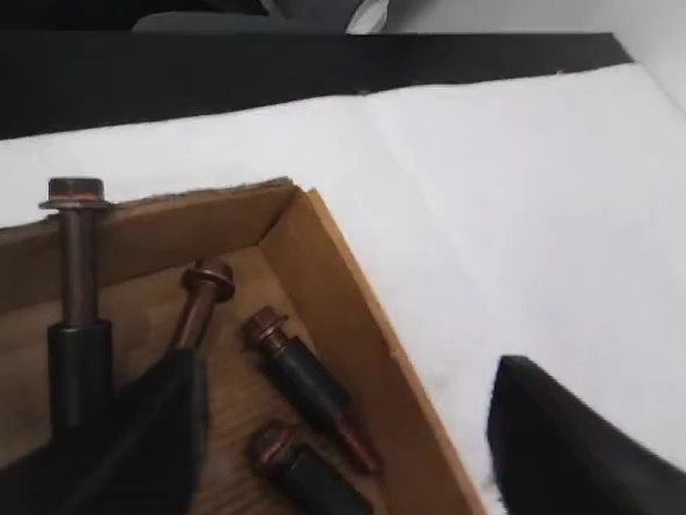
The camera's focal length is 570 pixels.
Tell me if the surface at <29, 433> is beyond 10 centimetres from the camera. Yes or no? yes
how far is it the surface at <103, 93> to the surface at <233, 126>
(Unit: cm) about 5.9 centimetres
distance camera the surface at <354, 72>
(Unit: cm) about 35.0 centimetres
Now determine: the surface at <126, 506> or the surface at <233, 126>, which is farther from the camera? the surface at <233, 126>
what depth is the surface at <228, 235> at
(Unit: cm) about 23.3 centimetres
